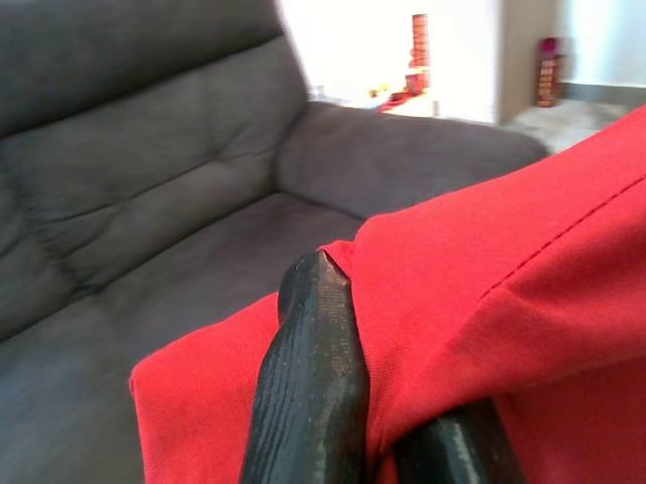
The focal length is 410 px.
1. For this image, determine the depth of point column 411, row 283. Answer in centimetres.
6.3 cm.
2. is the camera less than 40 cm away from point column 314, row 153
No.
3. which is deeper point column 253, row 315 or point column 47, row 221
Point column 47, row 221.
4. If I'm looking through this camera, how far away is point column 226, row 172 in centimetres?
88.7 cm.
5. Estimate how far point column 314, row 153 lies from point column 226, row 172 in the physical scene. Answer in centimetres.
19.6 cm.
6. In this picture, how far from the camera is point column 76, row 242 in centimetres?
79.4 cm.
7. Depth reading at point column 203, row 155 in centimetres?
86.5 cm.
